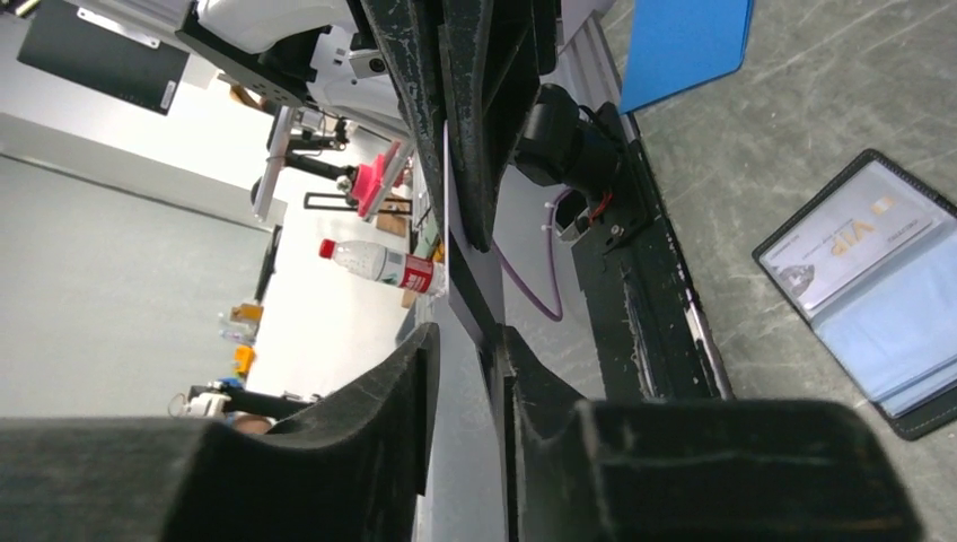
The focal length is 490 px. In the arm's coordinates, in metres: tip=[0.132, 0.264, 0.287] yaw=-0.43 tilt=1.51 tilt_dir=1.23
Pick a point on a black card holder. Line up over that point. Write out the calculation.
Black card holder: at (934, 412)
Where the gripper would land: (899, 452)
Error right in the image ≈ 0.026 m
Error up in the image ≈ 0.014 m
Image right, in the arm's axes = (cos(yaw), sin(yaw)) = (cos(-0.43), sin(-0.43)) = (0.909, -0.417)
Image up, in the arm's axes = (-sin(yaw), cos(yaw)) = (0.417, 0.909)
Move = error right · image right + error up · image up = 0.026 · (0.909, -0.417) + 0.014 · (0.417, 0.909) = (0.029, 0.002) m
Target = tip + move = (0.132, 0.264) + (0.029, 0.002) = (0.161, 0.266) m
Length of the move = √(0.029² + 0.002²) = 0.029 m
Lined up already (within 0.02 m)? 0.029 ≥ 0.02, so no
